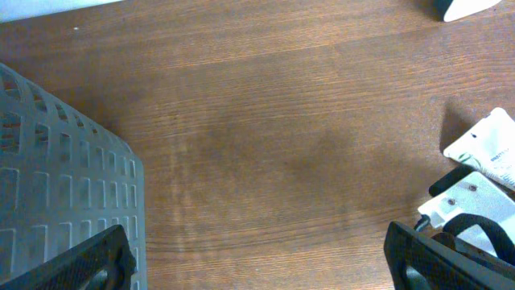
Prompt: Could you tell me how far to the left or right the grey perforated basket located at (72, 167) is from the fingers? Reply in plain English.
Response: For the fingers to line up with the grey perforated basket located at (72, 167), the hand should shift 15.5 centimetres to the left.

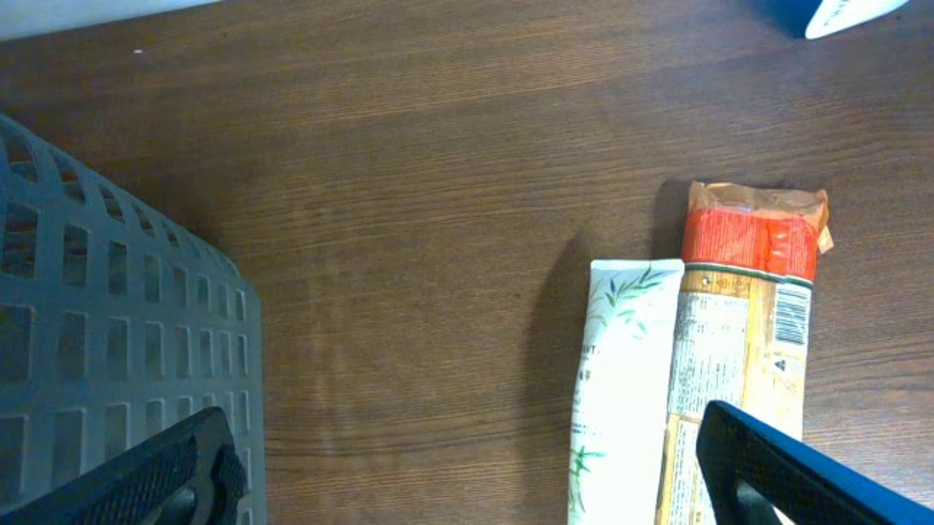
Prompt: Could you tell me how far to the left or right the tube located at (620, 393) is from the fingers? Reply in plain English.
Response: For the fingers to line up with the tube located at (620, 393), the hand should shift 9.6 centimetres to the right.

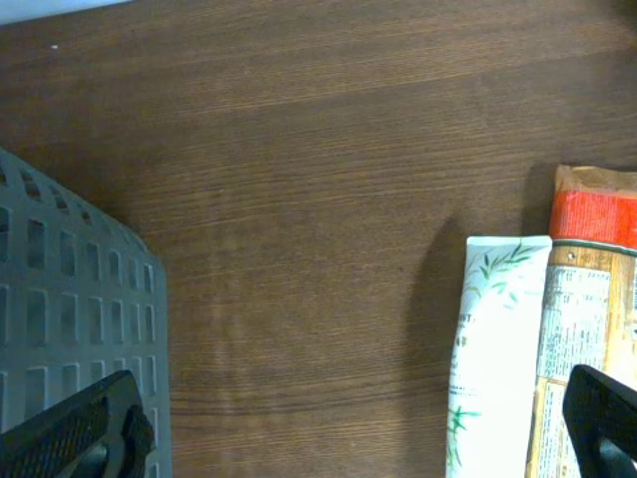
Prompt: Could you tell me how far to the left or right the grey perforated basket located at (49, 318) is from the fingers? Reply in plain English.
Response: For the fingers to line up with the grey perforated basket located at (49, 318), the hand should shift 15.2 centimetres to the left.

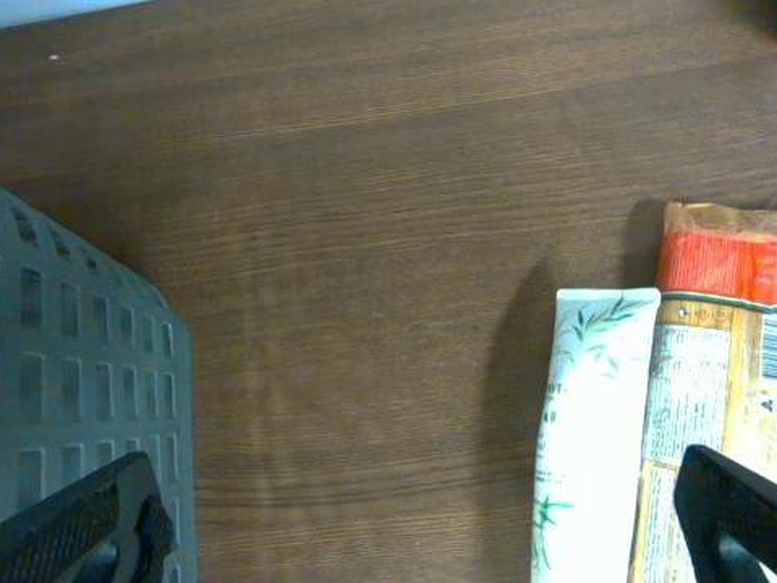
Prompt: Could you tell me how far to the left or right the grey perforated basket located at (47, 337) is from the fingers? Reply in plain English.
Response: For the fingers to line up with the grey perforated basket located at (47, 337), the hand should shift 15.5 centimetres to the left.

